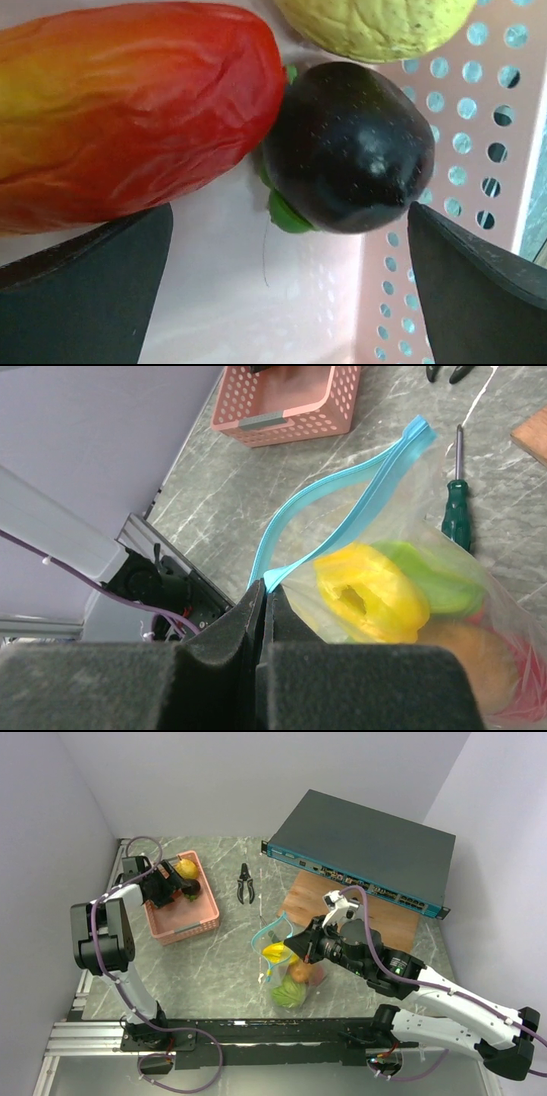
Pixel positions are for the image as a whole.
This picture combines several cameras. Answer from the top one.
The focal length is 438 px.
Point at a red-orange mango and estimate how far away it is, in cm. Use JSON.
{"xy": [71, 106], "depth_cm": 9.7}
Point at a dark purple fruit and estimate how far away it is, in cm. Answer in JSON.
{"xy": [349, 146], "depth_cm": 14.3}
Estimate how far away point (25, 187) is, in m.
0.099
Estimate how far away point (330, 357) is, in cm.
25.6
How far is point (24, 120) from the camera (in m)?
0.095
